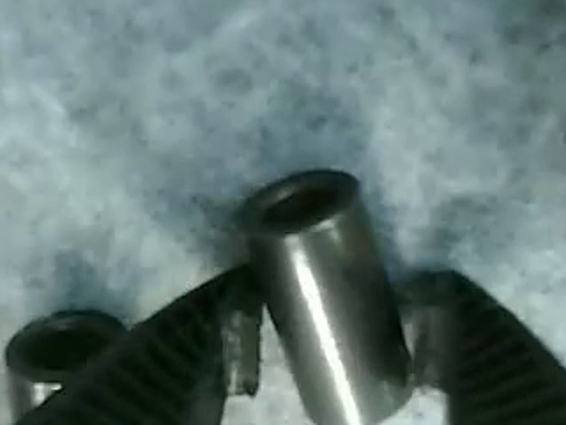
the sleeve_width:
0.017 metres
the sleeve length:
0.037 metres
